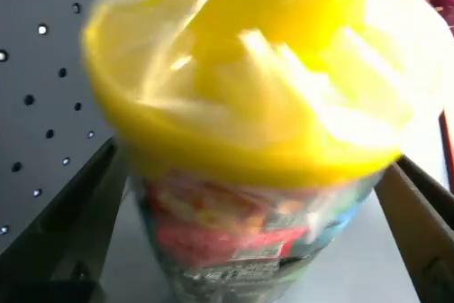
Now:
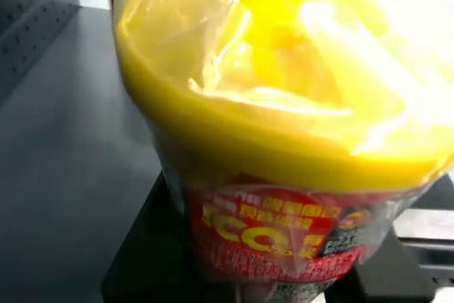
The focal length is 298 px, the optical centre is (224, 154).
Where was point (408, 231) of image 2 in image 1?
out of view
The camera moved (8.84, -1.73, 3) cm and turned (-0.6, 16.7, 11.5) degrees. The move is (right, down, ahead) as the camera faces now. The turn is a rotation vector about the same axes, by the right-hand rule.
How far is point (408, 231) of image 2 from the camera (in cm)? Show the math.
In image 1: out of view, so can't triangulate
Depth ~ 42.8 cm
